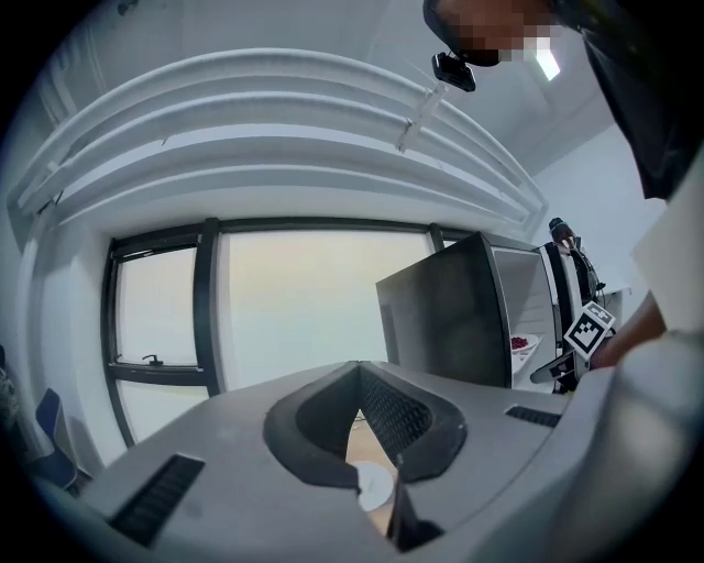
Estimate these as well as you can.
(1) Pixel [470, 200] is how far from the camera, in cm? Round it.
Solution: approximately 128 centimeters
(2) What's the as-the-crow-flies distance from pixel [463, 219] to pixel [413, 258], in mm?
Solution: approximately 670 millimeters
